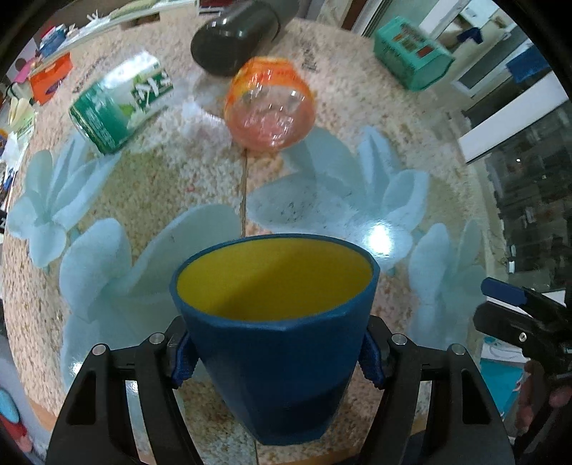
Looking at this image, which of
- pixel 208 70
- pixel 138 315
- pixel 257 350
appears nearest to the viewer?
pixel 257 350

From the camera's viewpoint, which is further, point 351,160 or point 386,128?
point 386,128

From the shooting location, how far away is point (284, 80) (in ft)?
0.367

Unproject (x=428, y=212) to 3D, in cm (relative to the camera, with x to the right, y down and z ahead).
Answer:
(15.8, -2.7, 19.7)

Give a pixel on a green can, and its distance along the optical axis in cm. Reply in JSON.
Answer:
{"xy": [122, 104], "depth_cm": 10.5}

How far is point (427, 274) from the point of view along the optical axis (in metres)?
0.182

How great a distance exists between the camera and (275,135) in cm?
14.7

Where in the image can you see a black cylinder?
(232, 36)

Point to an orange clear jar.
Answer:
(270, 107)

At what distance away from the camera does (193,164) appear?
0.157 meters

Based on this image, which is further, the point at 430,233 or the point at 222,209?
the point at 430,233

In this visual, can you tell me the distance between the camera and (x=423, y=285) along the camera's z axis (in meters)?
0.179

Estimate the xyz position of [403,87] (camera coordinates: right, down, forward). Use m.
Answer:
(0.187, -0.231, 0.240)

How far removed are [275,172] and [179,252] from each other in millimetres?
95

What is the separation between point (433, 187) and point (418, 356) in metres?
0.218

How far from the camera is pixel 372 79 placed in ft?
0.738

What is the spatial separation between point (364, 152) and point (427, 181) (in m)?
0.090

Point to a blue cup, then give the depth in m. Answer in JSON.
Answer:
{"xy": [279, 358], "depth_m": 0.051}

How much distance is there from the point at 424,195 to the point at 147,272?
0.270 metres

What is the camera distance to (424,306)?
175 mm

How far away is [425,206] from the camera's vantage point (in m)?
0.197

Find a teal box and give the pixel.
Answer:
(411,54)
